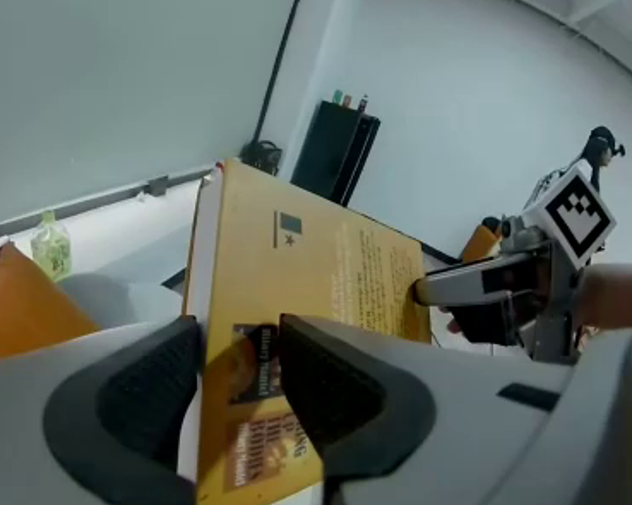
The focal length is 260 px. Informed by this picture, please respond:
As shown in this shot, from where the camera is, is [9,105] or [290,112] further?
[290,112]

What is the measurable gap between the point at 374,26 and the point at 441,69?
743 mm

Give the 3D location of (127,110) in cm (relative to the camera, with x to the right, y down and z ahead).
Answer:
(-59.1, -44.5, 58.8)

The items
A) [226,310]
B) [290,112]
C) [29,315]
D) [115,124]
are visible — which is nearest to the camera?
[226,310]

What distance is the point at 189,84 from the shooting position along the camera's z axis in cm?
79.2

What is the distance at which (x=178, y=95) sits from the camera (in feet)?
2.53

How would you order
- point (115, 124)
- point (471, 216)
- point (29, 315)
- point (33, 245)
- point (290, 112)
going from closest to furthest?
point (29, 315) < point (33, 245) < point (115, 124) < point (290, 112) < point (471, 216)

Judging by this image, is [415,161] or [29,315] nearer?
[29,315]

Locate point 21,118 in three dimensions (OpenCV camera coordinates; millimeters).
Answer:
(-672, -279, 287)

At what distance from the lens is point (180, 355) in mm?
96

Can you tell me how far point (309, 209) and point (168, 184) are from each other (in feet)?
3.82

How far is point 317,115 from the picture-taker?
1.89m

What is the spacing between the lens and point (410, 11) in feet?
5.94

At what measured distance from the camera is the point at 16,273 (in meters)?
0.24

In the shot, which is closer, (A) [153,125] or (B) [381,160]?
(A) [153,125]

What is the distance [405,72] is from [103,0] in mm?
2496

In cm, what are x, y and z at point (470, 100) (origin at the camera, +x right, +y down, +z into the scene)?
(152.1, -128.8, 210.1)

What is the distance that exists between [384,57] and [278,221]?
2714mm

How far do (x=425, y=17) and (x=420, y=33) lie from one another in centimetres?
16.6

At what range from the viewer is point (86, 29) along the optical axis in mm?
307

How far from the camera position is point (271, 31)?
1.13 metres

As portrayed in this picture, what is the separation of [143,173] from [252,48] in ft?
2.97

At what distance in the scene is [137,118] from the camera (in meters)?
0.65
